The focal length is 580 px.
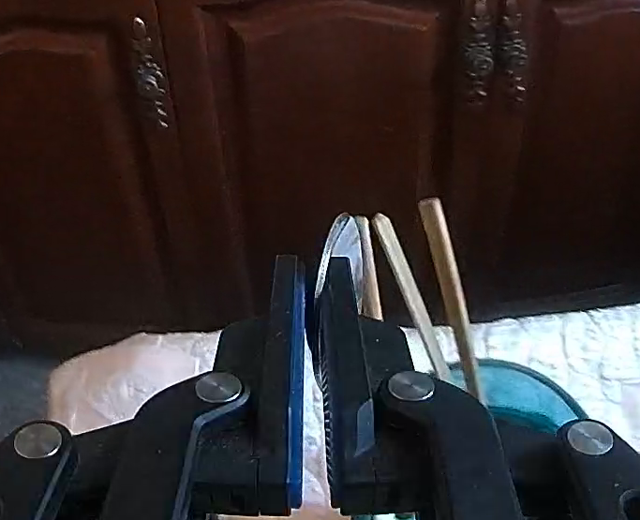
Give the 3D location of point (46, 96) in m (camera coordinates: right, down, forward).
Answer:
(-0.341, -0.190, 0.639)

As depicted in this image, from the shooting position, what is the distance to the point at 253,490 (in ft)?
0.240

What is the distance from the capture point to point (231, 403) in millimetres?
82

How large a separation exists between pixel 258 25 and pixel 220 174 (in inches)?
8.17

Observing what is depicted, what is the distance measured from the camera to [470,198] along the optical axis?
777mm

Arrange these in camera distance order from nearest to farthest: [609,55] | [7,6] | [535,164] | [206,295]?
[7,6] < [609,55] < [535,164] < [206,295]

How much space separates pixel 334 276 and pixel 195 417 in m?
0.048

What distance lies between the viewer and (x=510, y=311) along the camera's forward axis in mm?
947

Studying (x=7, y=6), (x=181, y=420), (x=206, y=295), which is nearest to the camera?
(x=181, y=420)

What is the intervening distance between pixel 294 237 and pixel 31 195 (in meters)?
0.381

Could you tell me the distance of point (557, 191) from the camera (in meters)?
0.778

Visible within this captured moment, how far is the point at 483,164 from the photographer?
73.9 centimetres

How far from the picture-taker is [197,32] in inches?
23.44

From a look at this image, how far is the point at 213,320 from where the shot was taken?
0.927m

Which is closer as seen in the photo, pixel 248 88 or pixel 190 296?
pixel 248 88

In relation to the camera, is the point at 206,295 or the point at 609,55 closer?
the point at 609,55

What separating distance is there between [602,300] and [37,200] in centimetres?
93.9

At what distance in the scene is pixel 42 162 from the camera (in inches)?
27.81

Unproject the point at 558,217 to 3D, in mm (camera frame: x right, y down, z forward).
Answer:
(355, -52, 812)

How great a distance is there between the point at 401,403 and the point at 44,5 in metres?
0.651

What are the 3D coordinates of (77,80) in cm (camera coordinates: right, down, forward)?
(-29.3, -20.7, 62.6)

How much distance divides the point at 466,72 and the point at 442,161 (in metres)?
0.130

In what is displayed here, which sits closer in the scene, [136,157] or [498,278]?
[136,157]
